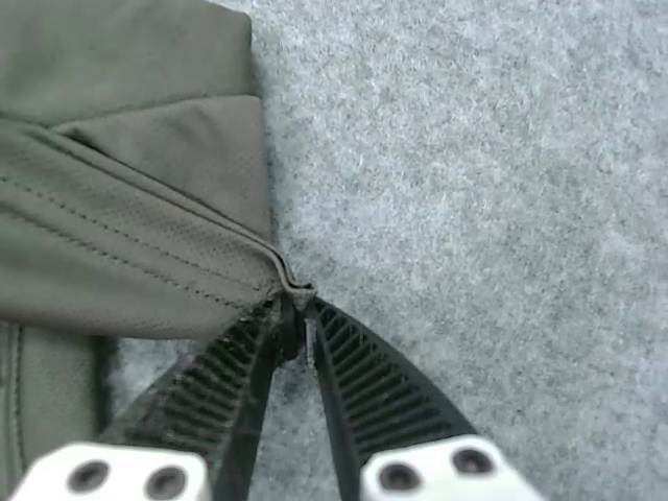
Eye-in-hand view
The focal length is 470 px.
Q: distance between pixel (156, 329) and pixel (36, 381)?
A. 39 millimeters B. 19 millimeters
A

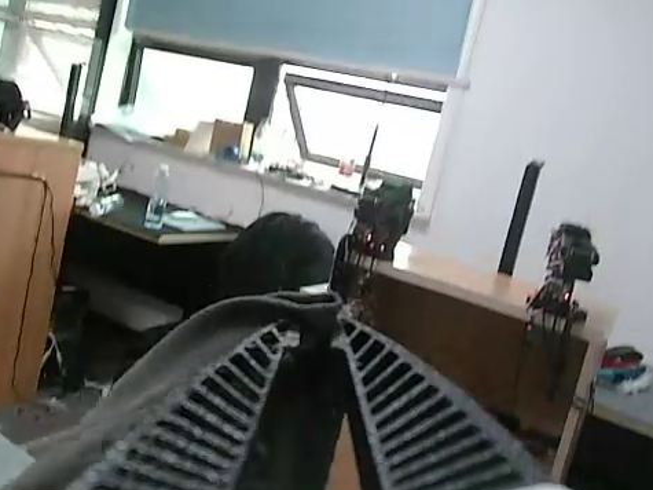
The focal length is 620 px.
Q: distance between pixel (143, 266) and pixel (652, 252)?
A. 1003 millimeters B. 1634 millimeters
B

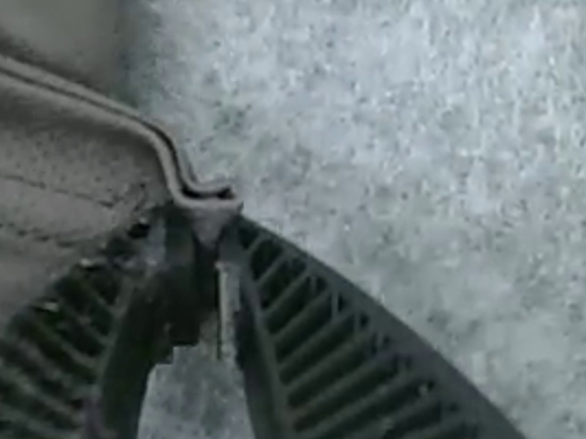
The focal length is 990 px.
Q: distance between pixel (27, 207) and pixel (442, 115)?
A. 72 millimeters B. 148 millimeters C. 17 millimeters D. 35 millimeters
A

